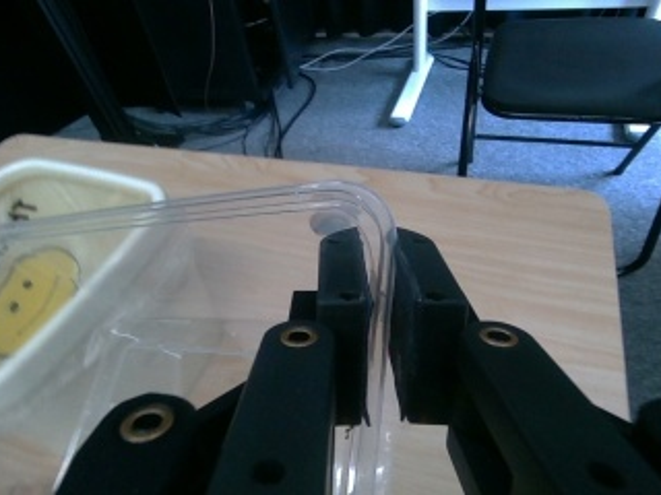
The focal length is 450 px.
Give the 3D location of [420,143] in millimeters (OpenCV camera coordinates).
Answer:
(299, -347, 1494)

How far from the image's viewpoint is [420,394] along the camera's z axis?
0.264 ft

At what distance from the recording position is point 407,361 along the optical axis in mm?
80

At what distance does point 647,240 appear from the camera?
990 millimetres

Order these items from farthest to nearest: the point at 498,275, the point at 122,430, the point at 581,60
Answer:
the point at 581,60, the point at 498,275, the point at 122,430

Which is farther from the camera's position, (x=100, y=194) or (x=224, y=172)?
(x=224, y=172)

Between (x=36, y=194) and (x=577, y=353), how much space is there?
0.420 meters

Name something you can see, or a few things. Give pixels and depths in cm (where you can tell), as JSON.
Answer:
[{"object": "clear plastic lid", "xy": [201, 269]}, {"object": "desk", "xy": [511, 238], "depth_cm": 40.3}]

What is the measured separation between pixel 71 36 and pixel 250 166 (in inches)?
46.42

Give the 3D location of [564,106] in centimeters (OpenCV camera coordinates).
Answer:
(43.1, -26.0, 82.3)

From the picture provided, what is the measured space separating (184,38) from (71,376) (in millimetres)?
1488

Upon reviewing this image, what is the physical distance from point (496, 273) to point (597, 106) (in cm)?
61.2

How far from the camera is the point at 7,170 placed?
1.057ft

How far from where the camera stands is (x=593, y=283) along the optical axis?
35.9 centimetres

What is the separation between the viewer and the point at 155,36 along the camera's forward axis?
1.458 m

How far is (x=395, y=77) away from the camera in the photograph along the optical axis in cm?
180.8

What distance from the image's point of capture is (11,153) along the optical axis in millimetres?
637
